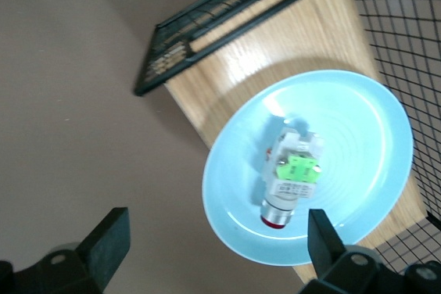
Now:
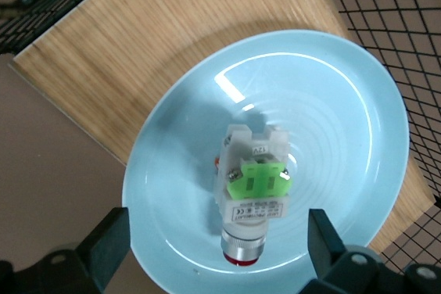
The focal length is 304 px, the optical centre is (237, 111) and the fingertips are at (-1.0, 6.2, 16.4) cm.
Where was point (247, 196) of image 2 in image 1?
[289, 178]
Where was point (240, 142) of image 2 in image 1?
[290, 141]
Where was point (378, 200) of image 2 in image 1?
[381, 202]
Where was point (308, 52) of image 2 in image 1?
[348, 85]
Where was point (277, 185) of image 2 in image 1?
[310, 175]
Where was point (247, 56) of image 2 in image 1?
[304, 82]
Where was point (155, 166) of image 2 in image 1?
[226, 148]
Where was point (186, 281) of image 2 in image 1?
[229, 233]
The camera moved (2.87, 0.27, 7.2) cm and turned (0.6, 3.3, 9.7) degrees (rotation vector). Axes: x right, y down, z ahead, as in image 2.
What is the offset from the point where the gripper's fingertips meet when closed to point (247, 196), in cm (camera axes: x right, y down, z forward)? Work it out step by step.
In image 1: (289, 178)
Lens distortion: small
With the camera's turn undone = (289, 178) rotated by (-0.6, -3.3, -9.7) degrees = (282, 173)
Parallax in x = 282 - 247 = 35 px
Pixels from centre = 282 - 237 = 45 px
Depth = (focal length * move right - pixels from centre * move ahead) / parallax = (304 * 2.87 - 45 * 7.2) / 35 = (872.48 - 324) / 35 = 548.48 / 35 = 15.7 cm
Right of the camera = (x - centre x) * depth / focal length = (247 - 237) * 15.7 / 304 = 0.5 cm
Down from the camera = (y - centre y) * depth / focal length = (196 - 111) * 15.7 / 304 = 4.4 cm
Offset = (right, down, depth) - fingertips = (0.5, 4.4, 15.7) - (-1.0, 6.2, 16.4) = (1.5, -1.8, -0.7) cm
Would closing now pinch that exact spot? no
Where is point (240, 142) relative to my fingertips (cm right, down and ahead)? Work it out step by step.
In image 1: (290, 141)
Lens distortion: small
With the camera's turn undone = (290, 141) rotated by (-0.6, -3.3, -9.7) degrees = (277, 136)
Parallax in x = 277 - 240 = 37 px
Pixels from centre = 277 - 237 = 40 px
Depth = (focal length * move right - pixels from centre * move ahead) / parallax = (304 * 2.87 - 40 * 7.2) / 37 = (872.48 - 288) / 37 = 584.48 / 37 = 15.8 cm
Right of the camera = (x - centre x) * depth / focal length = (240 - 237) * 15.8 / 304 = 0.2 cm
Down from the camera = (y - centre y) * depth / focal length = (142 - 111) * 15.8 / 304 = 1.6 cm
Offset = (right, down, depth) - fingertips = (0.2, 1.6, 15.8) - (-1.0, 6.2, 16.4) = (1.2, -4.6, -0.6) cm
Would closing now pinch that exact spot? no
